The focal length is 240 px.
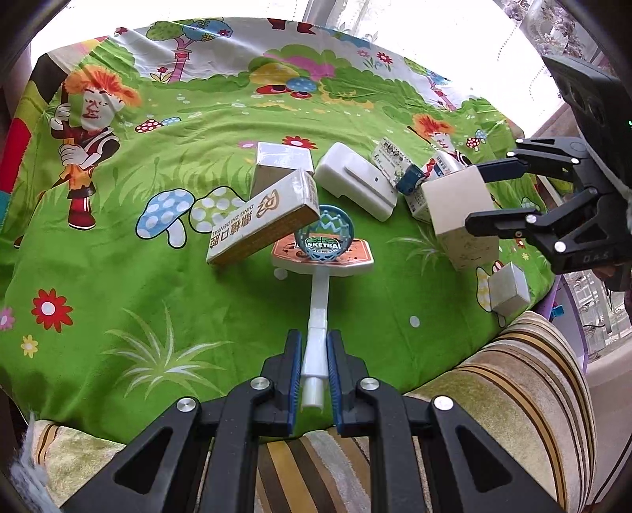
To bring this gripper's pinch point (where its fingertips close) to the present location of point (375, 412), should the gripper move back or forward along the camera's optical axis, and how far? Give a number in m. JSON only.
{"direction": "back", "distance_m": 0.066}

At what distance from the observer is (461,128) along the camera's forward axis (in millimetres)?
403

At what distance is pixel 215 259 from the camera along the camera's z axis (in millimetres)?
145

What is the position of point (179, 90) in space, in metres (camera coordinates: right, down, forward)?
(-0.197, -0.271, 0.245)

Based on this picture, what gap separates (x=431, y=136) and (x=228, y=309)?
483mm

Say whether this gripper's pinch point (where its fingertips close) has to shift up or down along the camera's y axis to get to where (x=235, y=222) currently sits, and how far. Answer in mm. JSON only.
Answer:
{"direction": "up", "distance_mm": 66}

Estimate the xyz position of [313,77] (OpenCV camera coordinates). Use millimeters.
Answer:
(3, -367, 347)

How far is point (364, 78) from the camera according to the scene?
37.7cm

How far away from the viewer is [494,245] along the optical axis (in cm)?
17.0

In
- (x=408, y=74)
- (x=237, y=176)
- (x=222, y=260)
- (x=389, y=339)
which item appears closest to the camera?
(x=222, y=260)

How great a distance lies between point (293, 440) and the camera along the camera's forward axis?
11.0cm

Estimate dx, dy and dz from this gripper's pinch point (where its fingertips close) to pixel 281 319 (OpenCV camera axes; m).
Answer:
(-0.019, -0.005, 0.023)

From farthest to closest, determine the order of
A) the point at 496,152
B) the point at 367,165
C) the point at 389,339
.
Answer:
1. the point at 496,152
2. the point at 367,165
3. the point at 389,339

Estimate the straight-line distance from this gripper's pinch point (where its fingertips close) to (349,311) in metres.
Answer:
0.048

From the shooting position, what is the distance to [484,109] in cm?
37.5

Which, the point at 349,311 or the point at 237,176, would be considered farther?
the point at 237,176

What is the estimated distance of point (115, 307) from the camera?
11.0cm

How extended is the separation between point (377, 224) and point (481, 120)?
480 mm

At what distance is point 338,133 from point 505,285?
10.83 inches

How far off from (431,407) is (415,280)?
152 mm

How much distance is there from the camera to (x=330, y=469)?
83 millimetres

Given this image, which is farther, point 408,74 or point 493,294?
point 408,74

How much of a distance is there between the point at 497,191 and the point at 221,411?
0.542 meters

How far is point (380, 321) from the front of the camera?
6.80 inches

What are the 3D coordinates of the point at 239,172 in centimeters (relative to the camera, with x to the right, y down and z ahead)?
(-6.7, -9.2, 20.3)

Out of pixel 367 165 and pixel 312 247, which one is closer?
pixel 312 247

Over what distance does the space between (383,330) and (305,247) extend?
0.086 m
